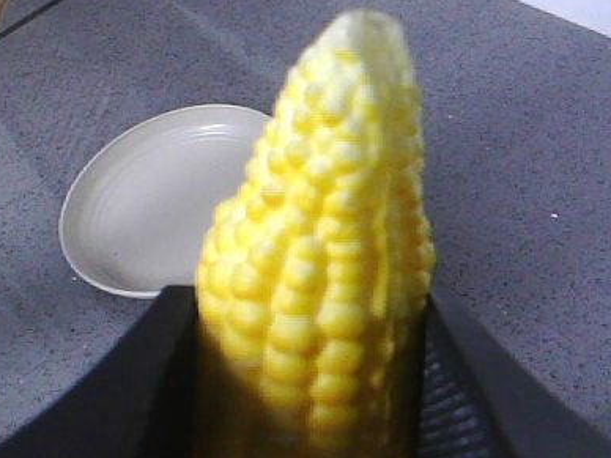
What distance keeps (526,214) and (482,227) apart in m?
0.033

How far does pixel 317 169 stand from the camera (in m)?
0.096

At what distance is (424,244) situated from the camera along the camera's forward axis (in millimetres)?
110

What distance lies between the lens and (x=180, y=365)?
0.333ft

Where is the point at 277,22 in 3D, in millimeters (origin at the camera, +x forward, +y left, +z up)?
(784, 28, 211)

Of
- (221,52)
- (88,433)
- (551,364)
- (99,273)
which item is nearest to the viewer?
(88,433)

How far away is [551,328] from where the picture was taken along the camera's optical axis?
0.508 meters

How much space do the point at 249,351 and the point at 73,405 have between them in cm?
2.5

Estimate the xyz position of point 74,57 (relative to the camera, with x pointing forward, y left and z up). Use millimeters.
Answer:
(837, 251, 186)

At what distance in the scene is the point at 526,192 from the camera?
1.892 ft

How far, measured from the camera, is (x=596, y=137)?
1.942ft

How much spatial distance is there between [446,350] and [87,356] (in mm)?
527

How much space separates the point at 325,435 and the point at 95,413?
3.3 centimetres

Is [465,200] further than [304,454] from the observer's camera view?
Yes

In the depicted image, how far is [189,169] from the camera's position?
26.29 inches

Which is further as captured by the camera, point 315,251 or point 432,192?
point 432,192

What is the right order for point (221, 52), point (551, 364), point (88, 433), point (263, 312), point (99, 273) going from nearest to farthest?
point (88, 433) < point (263, 312) < point (551, 364) < point (99, 273) < point (221, 52)

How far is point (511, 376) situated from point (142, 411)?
4.1 centimetres

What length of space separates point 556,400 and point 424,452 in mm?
28

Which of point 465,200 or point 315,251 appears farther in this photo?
point 465,200

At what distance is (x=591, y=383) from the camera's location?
0.482m

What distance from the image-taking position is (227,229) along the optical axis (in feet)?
0.356

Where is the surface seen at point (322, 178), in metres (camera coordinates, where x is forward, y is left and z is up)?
(0.096, -0.002, 0.006)
